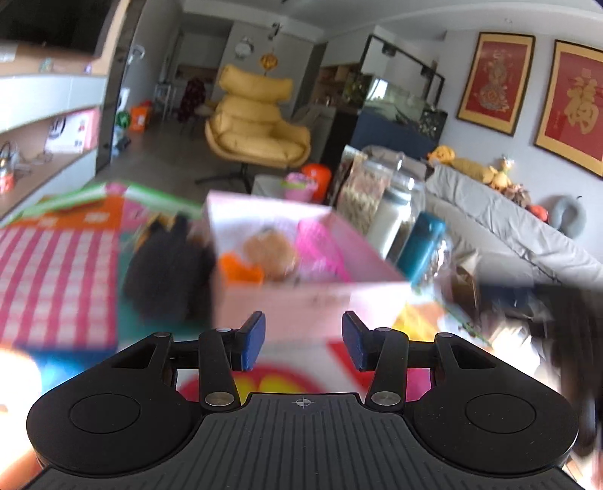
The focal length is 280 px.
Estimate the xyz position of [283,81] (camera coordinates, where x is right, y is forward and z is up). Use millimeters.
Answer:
(-162, 2169, 1482)

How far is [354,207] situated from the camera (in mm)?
798

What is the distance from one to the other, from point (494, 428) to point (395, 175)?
808 mm

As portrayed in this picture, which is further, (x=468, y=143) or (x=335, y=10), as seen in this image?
(x=335, y=10)

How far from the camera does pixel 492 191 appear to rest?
5.702ft

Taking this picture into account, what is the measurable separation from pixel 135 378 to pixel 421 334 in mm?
351

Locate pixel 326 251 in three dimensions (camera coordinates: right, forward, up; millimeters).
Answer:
(31, 364, -3)

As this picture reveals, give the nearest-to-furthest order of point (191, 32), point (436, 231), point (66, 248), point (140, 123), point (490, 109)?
1. point (66, 248)
2. point (436, 231)
3. point (490, 109)
4. point (140, 123)
5. point (191, 32)

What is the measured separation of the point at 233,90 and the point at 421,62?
1811 mm

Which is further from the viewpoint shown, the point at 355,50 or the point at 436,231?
the point at 355,50

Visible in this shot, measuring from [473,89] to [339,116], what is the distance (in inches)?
53.83

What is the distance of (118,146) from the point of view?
219.3 cm

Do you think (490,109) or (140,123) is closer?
(490,109)

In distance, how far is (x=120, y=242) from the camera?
308mm

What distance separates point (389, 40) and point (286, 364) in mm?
4240

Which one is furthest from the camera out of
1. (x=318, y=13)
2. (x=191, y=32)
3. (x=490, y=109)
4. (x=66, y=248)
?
(x=191, y=32)

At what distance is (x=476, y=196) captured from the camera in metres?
1.850

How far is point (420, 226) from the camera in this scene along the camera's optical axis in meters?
0.520

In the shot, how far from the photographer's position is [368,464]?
40mm

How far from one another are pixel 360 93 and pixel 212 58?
160.23 inches

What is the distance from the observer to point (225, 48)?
4240mm

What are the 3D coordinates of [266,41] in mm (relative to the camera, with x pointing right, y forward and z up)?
(-681, 4286, 3966)

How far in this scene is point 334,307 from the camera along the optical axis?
0.832 ft
